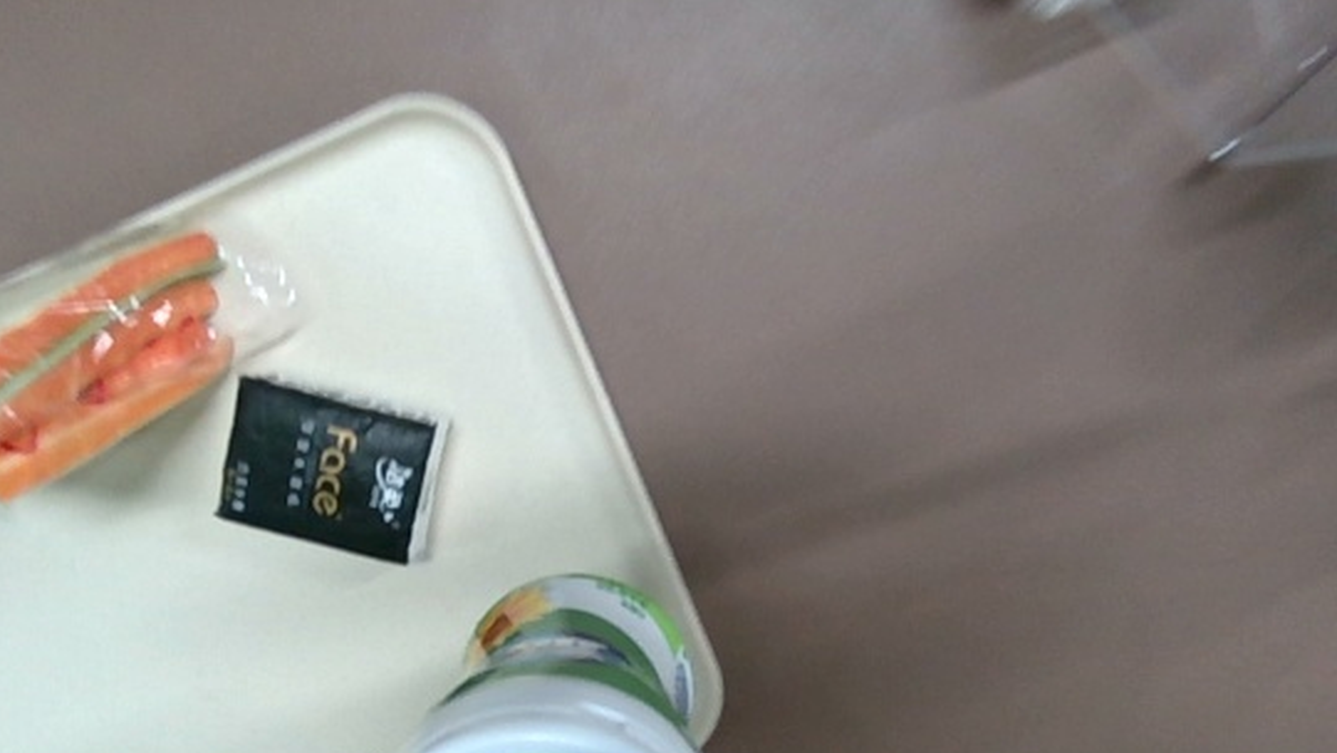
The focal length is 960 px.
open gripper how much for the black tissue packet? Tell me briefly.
Around 5.1 cm, I'd say.
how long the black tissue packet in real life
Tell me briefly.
Somewhere around 7.2 cm.
